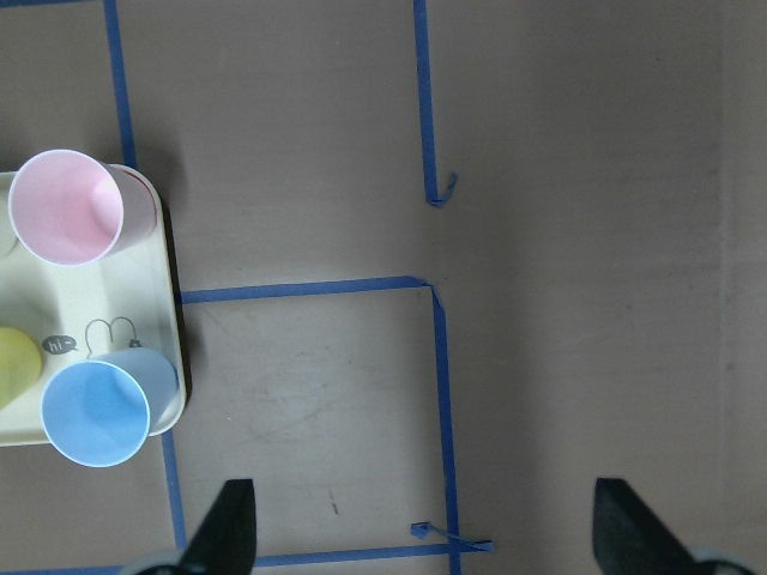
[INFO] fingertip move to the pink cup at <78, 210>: 10.1 inches to the left / 3.5 inches up / 11.2 inches forward
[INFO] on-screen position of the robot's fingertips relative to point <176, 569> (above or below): above
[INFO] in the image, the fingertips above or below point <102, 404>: below
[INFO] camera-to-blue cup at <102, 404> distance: 17.6 inches
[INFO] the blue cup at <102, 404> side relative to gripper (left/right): left
